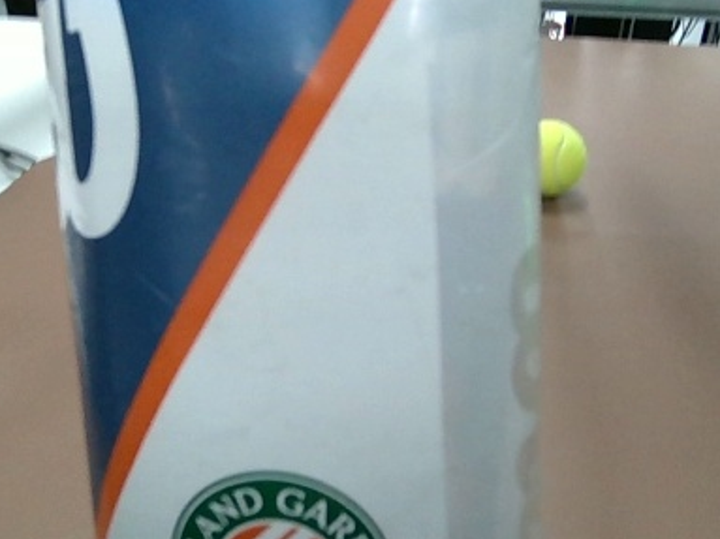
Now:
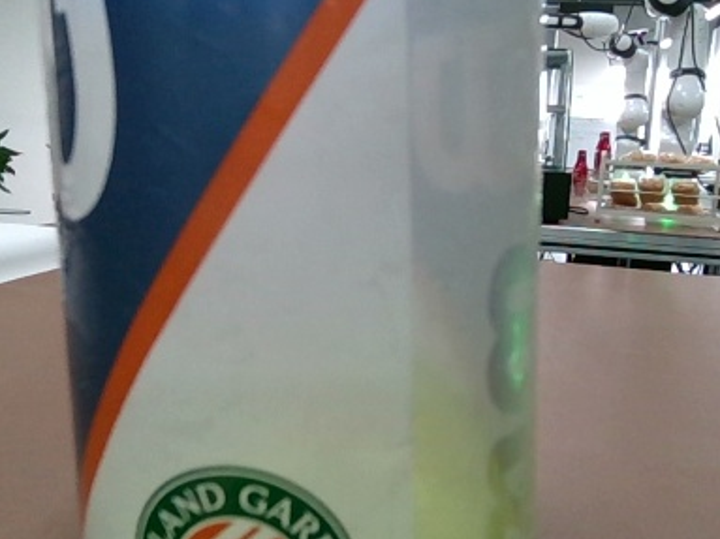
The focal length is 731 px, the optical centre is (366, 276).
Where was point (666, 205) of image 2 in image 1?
out of view
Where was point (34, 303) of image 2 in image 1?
hidden
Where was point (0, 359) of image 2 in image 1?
hidden
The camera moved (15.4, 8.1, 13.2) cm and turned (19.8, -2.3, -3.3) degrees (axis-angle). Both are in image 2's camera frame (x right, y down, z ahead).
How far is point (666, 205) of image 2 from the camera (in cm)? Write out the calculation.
Same point in image 1: out of view, so can't triangulate
Depth by eye ≈ 188.2 cm
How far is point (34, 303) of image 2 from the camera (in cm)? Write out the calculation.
Same point in image 1: hidden, so can't triangulate
Depth by eye ≈ 71.5 cm
